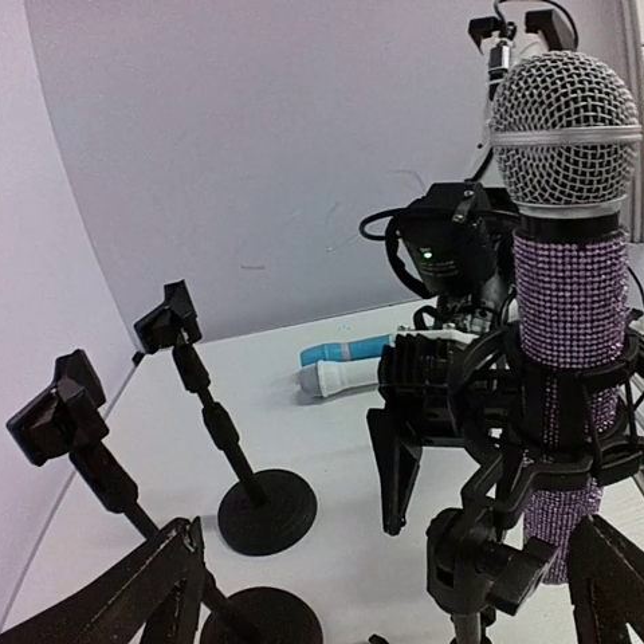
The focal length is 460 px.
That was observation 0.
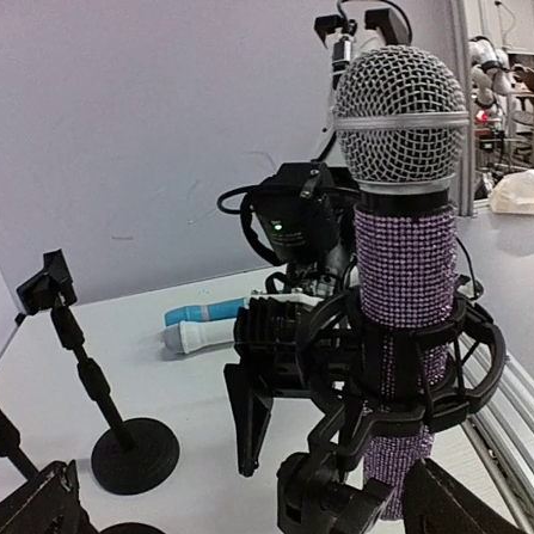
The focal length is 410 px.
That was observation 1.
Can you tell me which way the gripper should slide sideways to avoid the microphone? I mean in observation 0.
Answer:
left
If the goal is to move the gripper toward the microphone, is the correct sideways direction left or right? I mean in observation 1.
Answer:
right
